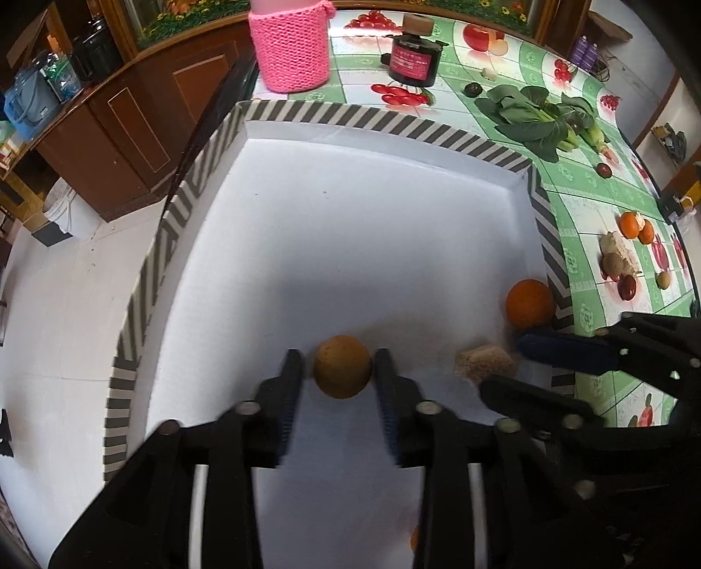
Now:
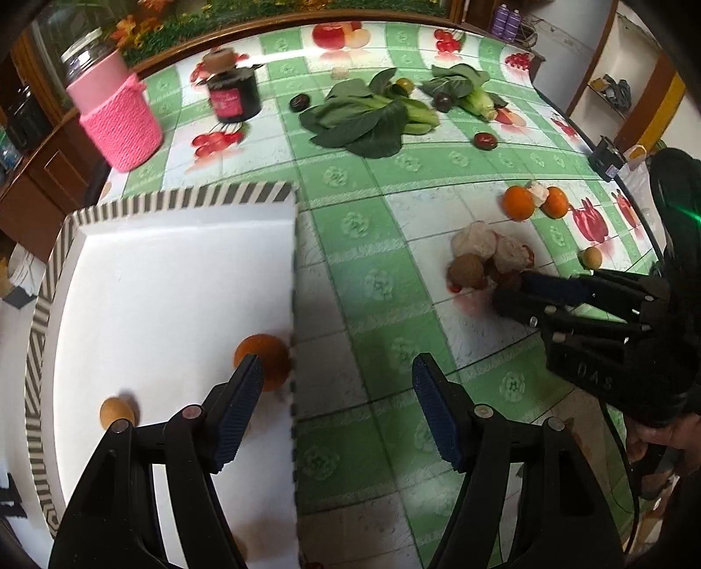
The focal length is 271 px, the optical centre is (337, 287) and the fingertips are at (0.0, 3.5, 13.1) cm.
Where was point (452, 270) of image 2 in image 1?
[605, 262]
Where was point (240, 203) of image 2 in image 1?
[483, 159]
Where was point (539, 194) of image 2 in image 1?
[639, 223]
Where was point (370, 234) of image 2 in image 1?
[559, 221]
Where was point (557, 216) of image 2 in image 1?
[645, 242]
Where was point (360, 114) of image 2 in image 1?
[531, 120]
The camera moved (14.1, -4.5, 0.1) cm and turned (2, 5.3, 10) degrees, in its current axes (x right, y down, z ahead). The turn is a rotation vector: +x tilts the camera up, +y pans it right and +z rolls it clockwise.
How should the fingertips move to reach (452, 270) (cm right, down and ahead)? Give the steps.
Match in image 1: (605, 262)
Lens distortion: too large to triangulate
Estimated depth ≈ 16.9 cm
Right of the camera ≈ 7.7 cm
Down from the camera ≈ -1.1 cm
From the fingertips = (right, down, depth) - fingertips = (7.7, -1.1, 16.9) - (0.0, 3.5, 13.1) = (7.7, -4.6, 3.8) cm
Between the fingers? no
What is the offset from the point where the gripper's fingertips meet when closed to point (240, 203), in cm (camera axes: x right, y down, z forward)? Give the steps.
Match in image 1: (483, 159)
Lens distortion: too large to triangulate
Estimated depth ≈ 17.2 cm
Right of the camera ≈ -6.7 cm
Down from the camera ≈ -5.8 cm
From the fingertips = (right, down, depth) - fingertips = (-6.7, -5.8, 17.2) - (0.0, 3.5, 13.1) = (-6.7, -9.3, 4.1) cm
Between the fingers? no
